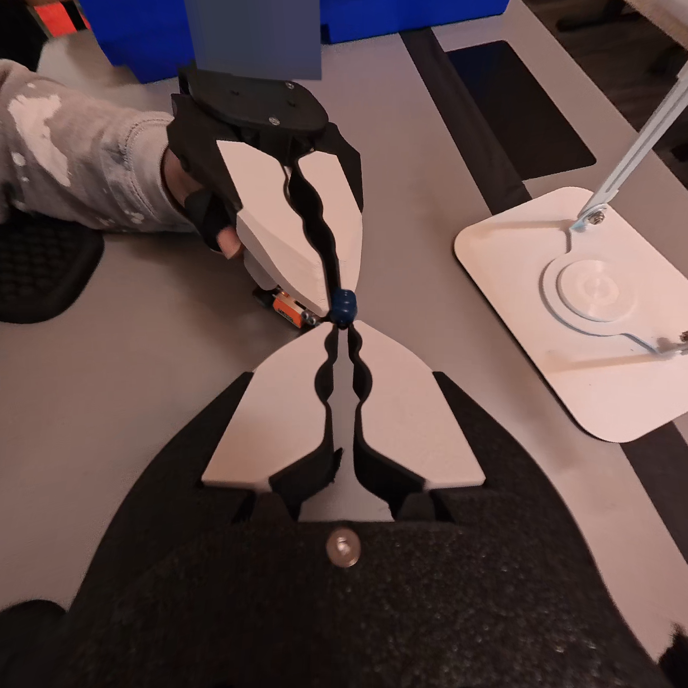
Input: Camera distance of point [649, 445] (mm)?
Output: about 220 millimeters
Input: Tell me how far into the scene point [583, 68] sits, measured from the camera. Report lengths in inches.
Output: about 55.4 inches
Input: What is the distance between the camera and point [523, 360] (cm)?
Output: about 24.9 centimeters
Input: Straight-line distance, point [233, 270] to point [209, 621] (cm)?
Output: about 30.0 centimeters
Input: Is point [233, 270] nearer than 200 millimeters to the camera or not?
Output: no
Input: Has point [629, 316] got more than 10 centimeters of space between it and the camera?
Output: yes
